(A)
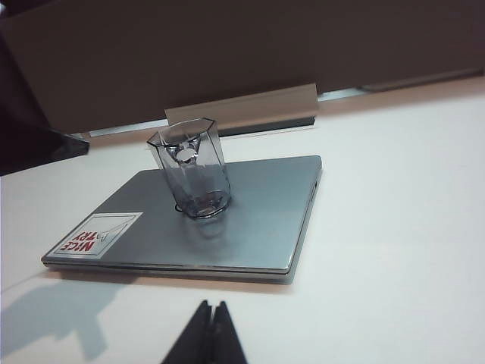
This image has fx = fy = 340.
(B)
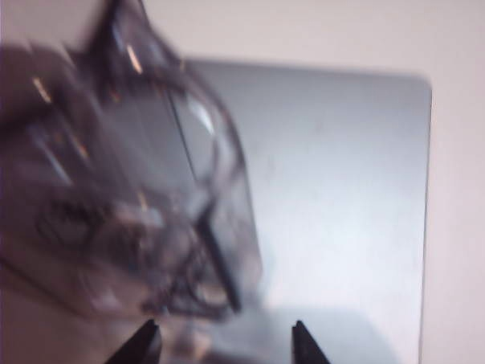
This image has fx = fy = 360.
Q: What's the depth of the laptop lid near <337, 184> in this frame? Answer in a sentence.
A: The laptop lid near <337, 184> lies at roughly 6.6 in from the camera.
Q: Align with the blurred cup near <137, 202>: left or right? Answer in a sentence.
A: The side of the gripper that the blurred cup near <137, 202> is on is the left.
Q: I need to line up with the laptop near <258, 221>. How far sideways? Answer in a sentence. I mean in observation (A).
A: The left/right displacement of the laptop near <258, 221> relative to the tool tip is 0.7 in right.
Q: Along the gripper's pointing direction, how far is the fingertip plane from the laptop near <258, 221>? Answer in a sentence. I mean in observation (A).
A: The laptop near <258, 221> lies ahead of the gripper tips, along the gripper axis, by 9.6 in.
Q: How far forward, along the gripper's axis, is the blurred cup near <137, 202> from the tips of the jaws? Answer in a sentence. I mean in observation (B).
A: The blurred cup near <137, 202> lies ahead of the gripper tips, along the gripper axis, by 3.4 in.
